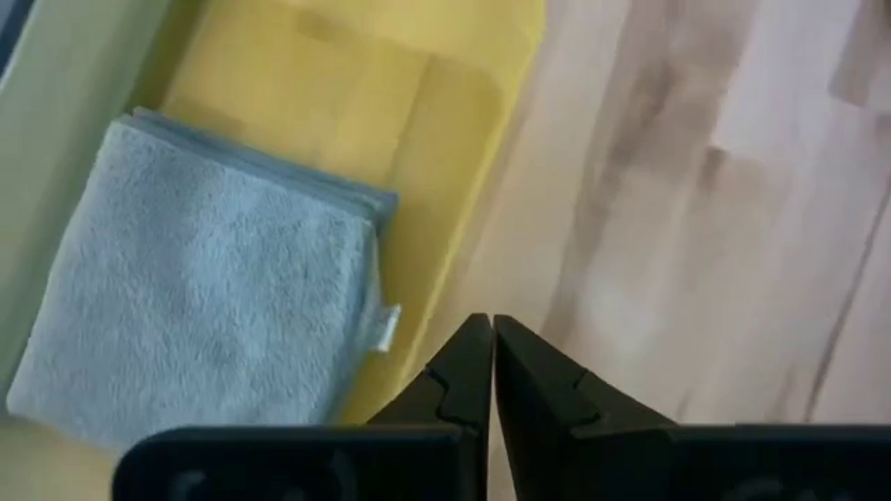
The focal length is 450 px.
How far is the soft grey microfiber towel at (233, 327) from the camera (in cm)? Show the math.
Actual span ≈ 14.5 cm
Edge pixels: (56, 259), (353, 374)
Span in the image = √((353 - 56)² + (374 - 259)²) = 318 px
Distance = focal length × actual span / span in the image = 450 × 14.5 / 318 = 20.5 cm
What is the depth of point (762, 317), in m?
0.213
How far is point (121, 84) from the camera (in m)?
0.215
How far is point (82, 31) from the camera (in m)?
0.194
